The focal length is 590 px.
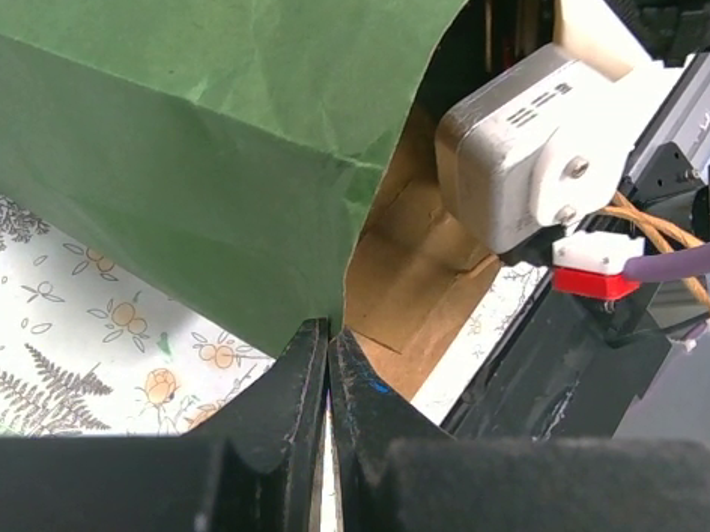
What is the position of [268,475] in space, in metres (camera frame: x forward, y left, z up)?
(0.041, 0.006, -0.015)

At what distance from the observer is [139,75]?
123 mm

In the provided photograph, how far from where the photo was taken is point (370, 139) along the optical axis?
0.099 meters

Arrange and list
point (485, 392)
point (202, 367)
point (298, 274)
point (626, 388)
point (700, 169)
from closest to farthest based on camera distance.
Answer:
point (298, 274) < point (202, 367) < point (485, 392) < point (626, 388) < point (700, 169)

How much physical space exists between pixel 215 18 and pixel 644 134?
52.0 centimetres

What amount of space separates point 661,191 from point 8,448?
0.575m

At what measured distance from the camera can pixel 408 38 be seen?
10.3cm

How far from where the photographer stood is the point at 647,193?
51.6 cm

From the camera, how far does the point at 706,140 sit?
0.586 meters

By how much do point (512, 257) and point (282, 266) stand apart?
2.77 inches

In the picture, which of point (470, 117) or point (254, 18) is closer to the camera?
point (254, 18)

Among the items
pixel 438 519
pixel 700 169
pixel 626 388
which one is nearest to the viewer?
pixel 438 519

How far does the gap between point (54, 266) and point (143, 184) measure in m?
0.185

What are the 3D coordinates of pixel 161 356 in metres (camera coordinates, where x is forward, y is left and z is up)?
(0.322, 0.107, -0.050)

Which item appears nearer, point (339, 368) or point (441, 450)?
point (441, 450)

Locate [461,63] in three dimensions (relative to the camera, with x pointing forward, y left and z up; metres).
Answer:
(0.206, -0.037, 0.070)

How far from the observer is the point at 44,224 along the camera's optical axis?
0.304 metres

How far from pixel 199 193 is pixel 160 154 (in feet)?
0.042

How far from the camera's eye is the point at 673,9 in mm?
188

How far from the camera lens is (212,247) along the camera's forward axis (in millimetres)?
155

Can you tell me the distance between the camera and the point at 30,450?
3.2cm

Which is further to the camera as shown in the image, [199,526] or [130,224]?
[130,224]

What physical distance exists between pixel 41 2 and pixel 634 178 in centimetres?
50.1
